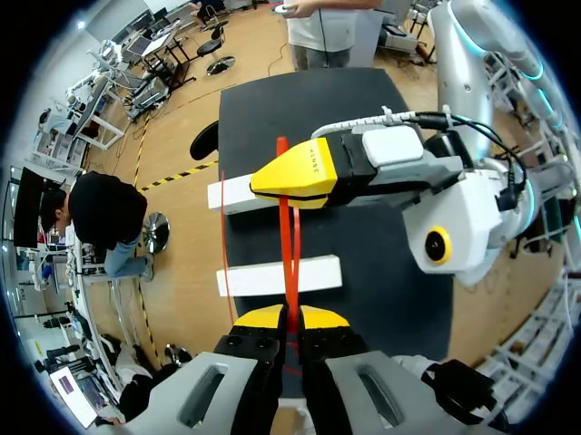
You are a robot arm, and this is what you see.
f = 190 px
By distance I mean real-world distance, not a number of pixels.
- range pixel column 344, row 245 to pixel column 200, row 179: 1.353 meters
- viewer distance to pixel column 305, row 161: 0.095 meters
- viewer distance to pixel column 229, row 205: 0.435 meters
- pixel column 200, row 179 minus pixel column 339, row 217 depth: 0.902 meters
- pixel column 229, row 205 / pixel column 170, row 126 distance: 1.906 meters
- pixel column 188, row 96 camera range: 1.572 meters
- more distant: pixel column 170, row 126 or pixel column 344, row 245: Pixel column 170, row 126
